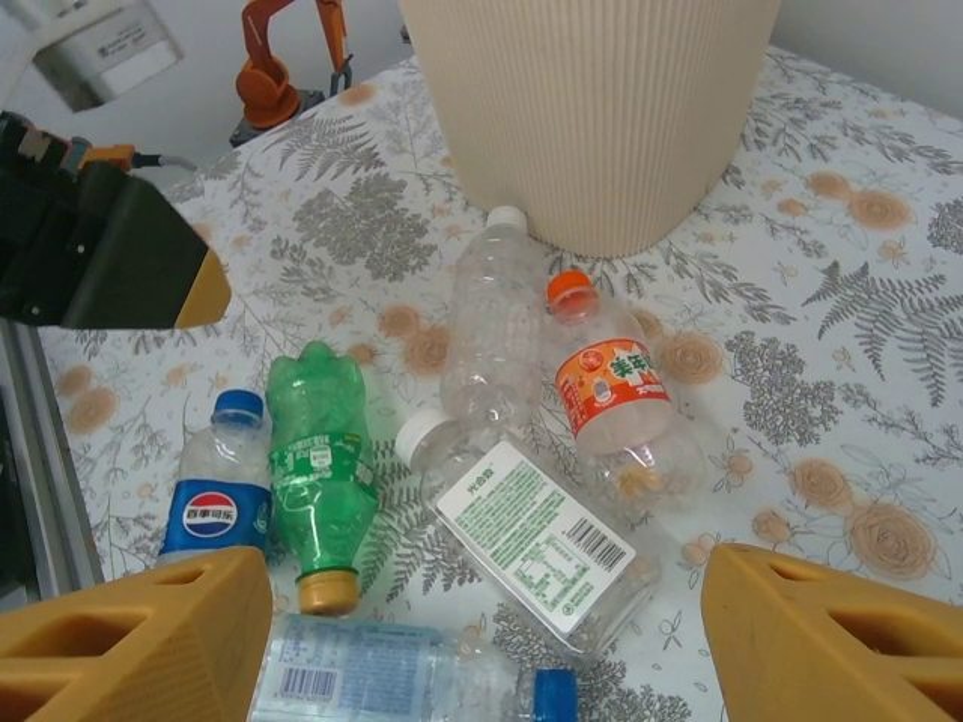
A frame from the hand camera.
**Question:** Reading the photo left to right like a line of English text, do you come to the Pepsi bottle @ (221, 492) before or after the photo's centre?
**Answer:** before

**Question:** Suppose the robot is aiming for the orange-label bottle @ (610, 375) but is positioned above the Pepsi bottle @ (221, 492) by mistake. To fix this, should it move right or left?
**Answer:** right

